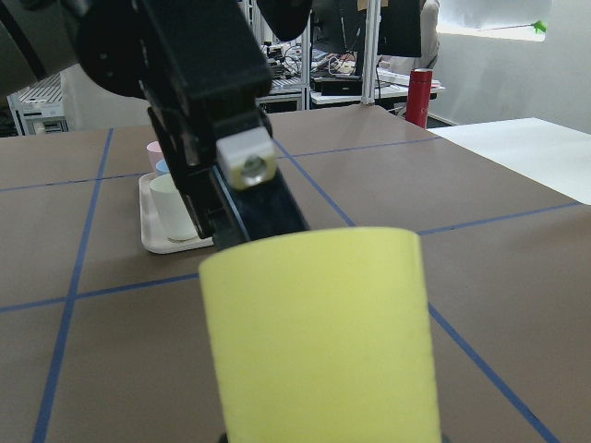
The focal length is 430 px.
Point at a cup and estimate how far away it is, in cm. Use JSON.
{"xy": [173, 214], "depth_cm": 60.0}
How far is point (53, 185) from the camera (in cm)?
83.0
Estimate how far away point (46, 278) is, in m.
0.553
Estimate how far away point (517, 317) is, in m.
0.471
